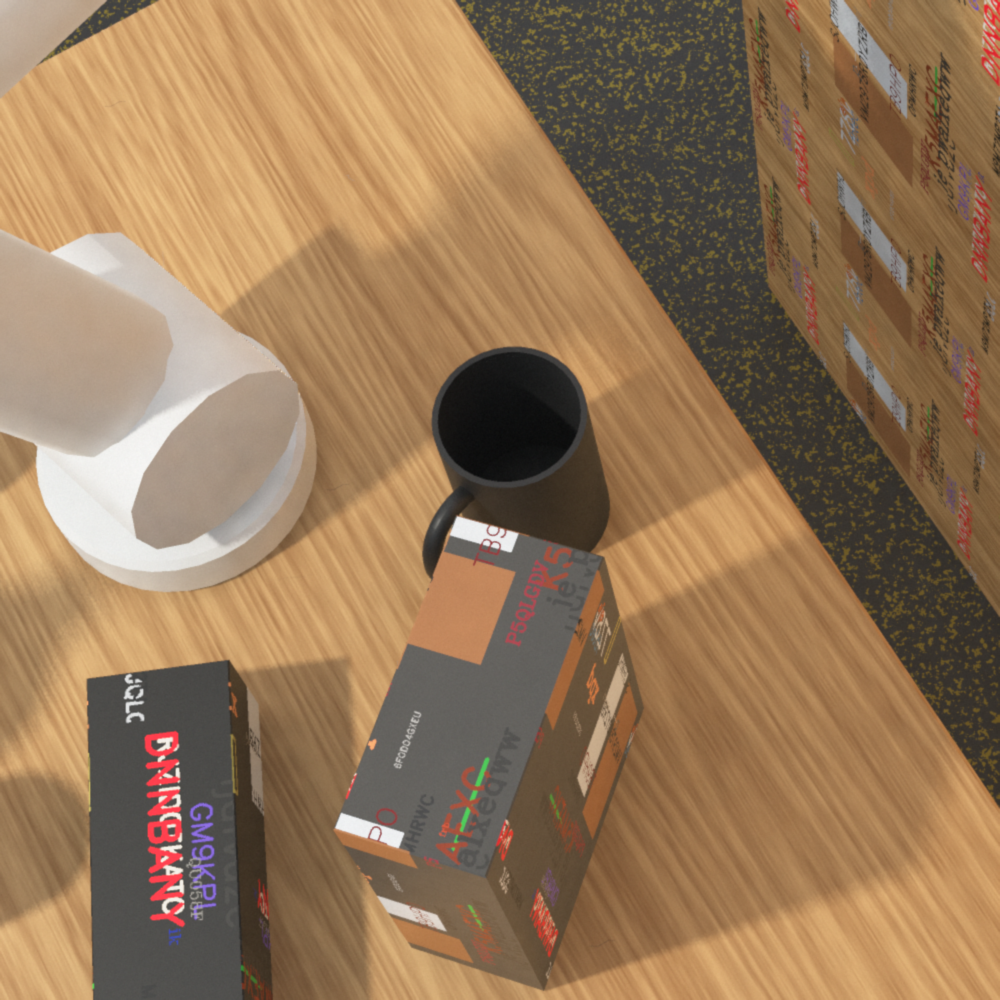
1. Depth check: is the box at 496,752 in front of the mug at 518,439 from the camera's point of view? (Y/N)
Y
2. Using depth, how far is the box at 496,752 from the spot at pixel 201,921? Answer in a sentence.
The distance from the box at 496,752 to the spot at pixel 201,921 is 0.7 ft.
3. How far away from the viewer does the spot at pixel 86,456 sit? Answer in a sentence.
The photo places the spot at pixel 86,456 at a depth of 4.1 ft.
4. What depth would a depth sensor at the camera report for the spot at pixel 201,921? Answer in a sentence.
The estimated depth of the spot at pixel 201,921 from the camera is 4.0 ft.
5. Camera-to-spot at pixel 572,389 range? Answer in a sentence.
The spot at pixel 572,389 sits 4.1 ft from the camera.
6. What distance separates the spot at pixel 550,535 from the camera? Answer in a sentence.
The distance from the camera to the spot at pixel 550,535 comes out to 4.2 ft.
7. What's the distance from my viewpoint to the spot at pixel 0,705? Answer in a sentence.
Measured from the camera, the spot at pixel 0,705 is 4.4 ft away.
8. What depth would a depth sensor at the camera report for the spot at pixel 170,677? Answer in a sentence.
The photo places the spot at pixel 170,677 at a depth of 4.1 ft.
